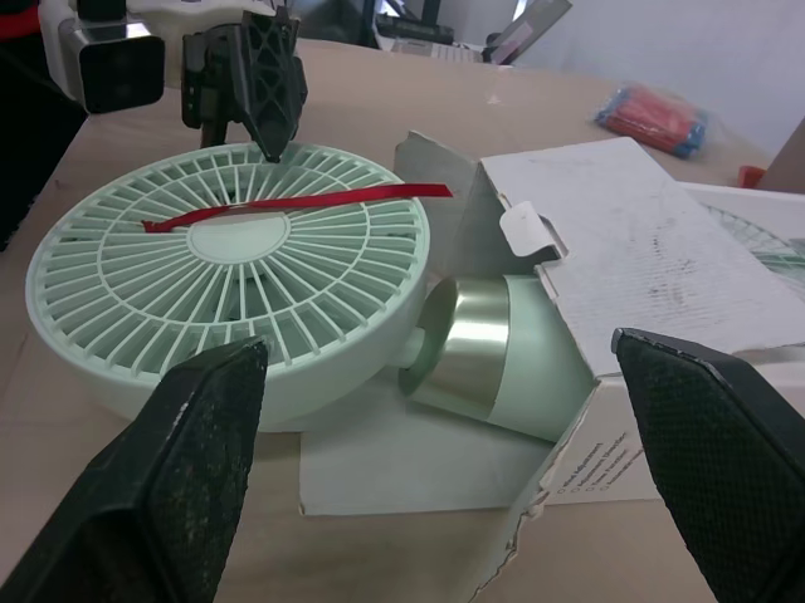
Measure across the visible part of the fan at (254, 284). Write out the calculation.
True size ~ 13.2 cm
Edges: (32, 263), (421, 300)
Size in the image = sqrt((421 - 32)**2 + (300 - 263)**2) = 391 px
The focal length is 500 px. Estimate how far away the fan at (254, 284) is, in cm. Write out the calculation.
Depth = focal length * true size / size in the image = 500 * 13.2 / 391 = 16.9 cm
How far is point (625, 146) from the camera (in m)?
0.255
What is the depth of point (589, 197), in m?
0.223
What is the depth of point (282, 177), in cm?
21.8
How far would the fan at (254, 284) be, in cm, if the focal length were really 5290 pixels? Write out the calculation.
Depth = focal length * true size / size in the image = 5290 * 13.2 / 391 = 178.6 cm
